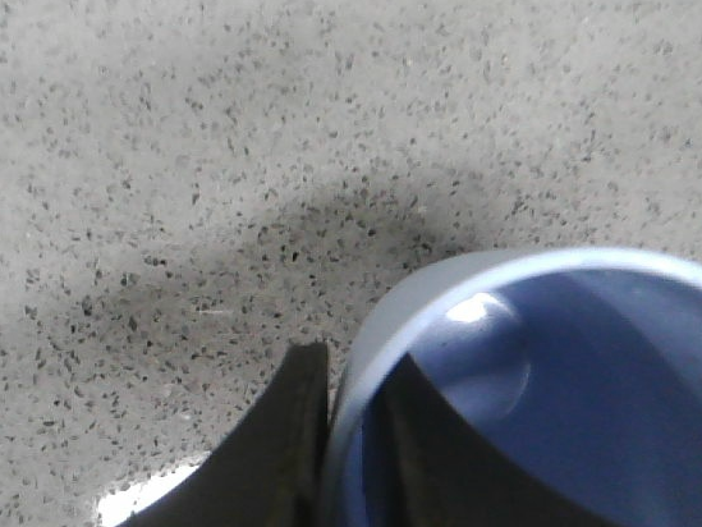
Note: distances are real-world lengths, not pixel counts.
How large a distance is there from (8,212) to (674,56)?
0.22 m

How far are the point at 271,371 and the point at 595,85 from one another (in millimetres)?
142

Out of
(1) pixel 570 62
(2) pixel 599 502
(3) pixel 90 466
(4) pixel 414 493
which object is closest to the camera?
(4) pixel 414 493

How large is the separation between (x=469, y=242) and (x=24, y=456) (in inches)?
5.80

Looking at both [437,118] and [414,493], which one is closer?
[414,493]

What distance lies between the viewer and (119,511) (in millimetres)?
186

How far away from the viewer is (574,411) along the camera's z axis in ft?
0.55

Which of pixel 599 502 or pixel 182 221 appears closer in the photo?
pixel 599 502

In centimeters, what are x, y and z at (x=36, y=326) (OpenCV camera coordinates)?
(-9.2, 1.8, 18.5)

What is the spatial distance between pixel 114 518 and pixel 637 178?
0.638 feet

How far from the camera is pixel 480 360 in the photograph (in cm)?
19.1

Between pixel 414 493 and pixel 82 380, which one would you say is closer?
pixel 414 493

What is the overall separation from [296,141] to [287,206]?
2.1 cm

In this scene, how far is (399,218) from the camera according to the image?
0.657 ft

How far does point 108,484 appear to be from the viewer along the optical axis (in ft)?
0.61

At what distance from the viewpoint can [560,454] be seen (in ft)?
0.55

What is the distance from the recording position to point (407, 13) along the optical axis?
204 mm

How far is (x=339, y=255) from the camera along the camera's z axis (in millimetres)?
197

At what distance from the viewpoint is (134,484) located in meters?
0.19

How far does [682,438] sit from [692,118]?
4.98 inches

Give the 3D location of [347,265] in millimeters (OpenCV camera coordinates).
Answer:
(-1, 1, 198)

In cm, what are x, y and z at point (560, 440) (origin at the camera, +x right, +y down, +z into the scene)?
(5.5, 4.7, 16.9)

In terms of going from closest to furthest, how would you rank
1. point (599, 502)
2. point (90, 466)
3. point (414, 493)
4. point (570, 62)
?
1. point (414, 493)
2. point (599, 502)
3. point (90, 466)
4. point (570, 62)
